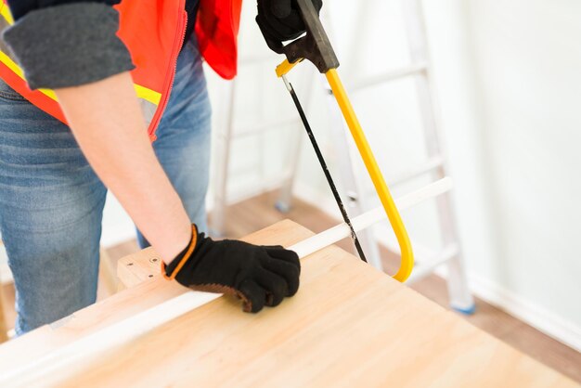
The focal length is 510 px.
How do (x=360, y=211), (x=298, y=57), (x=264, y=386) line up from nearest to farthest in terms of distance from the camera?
1. (x=264, y=386)
2. (x=298, y=57)
3. (x=360, y=211)

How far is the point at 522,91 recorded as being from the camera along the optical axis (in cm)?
139

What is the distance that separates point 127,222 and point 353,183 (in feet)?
3.60

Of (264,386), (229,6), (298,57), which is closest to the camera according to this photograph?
(264,386)

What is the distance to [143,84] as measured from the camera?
76cm

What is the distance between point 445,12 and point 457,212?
1.92ft

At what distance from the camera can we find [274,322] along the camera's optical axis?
668mm

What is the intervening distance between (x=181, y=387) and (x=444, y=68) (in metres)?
1.27

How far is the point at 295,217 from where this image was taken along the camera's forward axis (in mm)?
2168

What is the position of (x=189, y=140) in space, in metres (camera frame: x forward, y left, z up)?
(1.07, 0.21, 0.11)

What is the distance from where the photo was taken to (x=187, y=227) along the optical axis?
670 millimetres

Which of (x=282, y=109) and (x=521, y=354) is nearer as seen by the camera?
(x=521, y=354)

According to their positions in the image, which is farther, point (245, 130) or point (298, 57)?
point (245, 130)

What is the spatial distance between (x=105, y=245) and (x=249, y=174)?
0.70 metres

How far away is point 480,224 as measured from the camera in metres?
1.64

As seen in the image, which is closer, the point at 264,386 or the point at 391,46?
the point at 264,386

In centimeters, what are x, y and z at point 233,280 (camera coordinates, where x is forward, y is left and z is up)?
(67, 7, -11)

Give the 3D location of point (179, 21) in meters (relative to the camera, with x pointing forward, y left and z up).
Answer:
(0.73, 0.16, 0.25)

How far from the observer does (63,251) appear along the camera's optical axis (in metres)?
0.88

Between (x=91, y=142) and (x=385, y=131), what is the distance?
4.55 feet

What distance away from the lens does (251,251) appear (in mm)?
702

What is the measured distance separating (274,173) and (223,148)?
0.52 meters

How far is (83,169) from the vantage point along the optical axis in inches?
33.6
